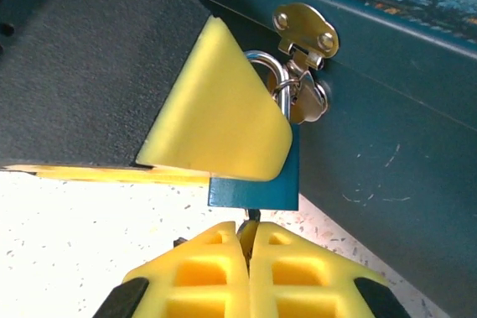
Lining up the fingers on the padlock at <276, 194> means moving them 0.7 cm right and 1.5 cm up.
